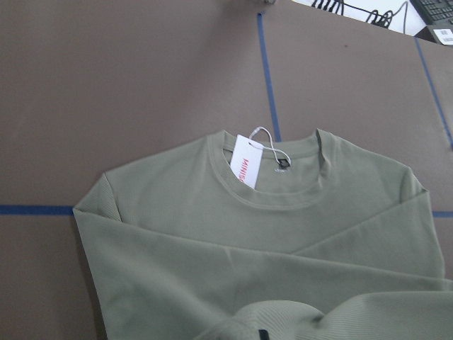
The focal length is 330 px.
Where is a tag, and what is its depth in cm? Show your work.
Location: (245, 159)
Edge pixels: (231, 158), (259, 164)
Span in pixels = sqrt((259 - 231)^2 + (164 - 158)^2) = 29 px
Physical span ≈ 4.1 cm
Distance from the camera = focal length * physical span / span in pixels = 330 * 4.1 / 29 = 46.7 cm
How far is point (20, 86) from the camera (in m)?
0.378
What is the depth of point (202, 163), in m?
0.423
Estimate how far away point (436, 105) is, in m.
0.668
